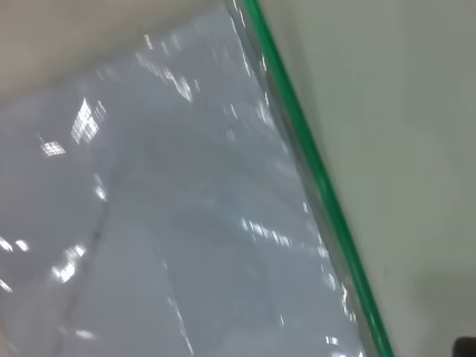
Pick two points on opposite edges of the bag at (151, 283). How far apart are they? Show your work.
Physical size ≈ 23.6 cm
Endpoints: (7, 338), (342, 213)
Apparent size = √((342 - 7)² + (338 - 213)²) = 358 px
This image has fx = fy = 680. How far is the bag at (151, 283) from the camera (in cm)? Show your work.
Depth = focal length · physical size / apparent size = 680 · 23.6 / 358 = 44.8 cm
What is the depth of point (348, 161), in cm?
44.7
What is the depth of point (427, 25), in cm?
45.1
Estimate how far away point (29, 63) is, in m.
0.470
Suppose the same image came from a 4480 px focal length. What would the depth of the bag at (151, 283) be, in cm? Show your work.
Depth = focal length · physical size / apparent size = 4480 · 23.6 / 358 = 295.3 cm
